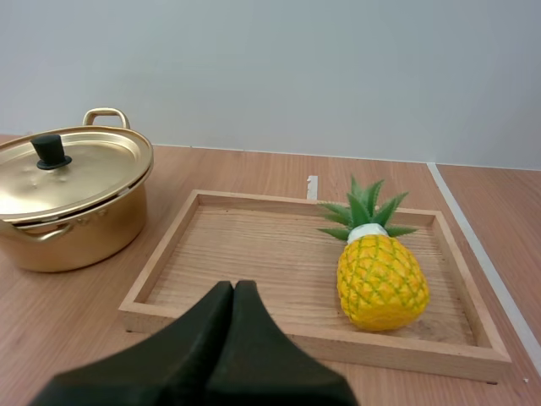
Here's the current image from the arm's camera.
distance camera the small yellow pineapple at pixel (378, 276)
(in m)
About 0.208 m.
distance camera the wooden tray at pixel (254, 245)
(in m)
About 0.310 m.
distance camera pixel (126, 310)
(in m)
About 0.232 m.
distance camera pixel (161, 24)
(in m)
About 0.398 m.
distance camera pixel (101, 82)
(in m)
About 0.455 m.
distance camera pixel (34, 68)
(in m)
About 0.456 m.
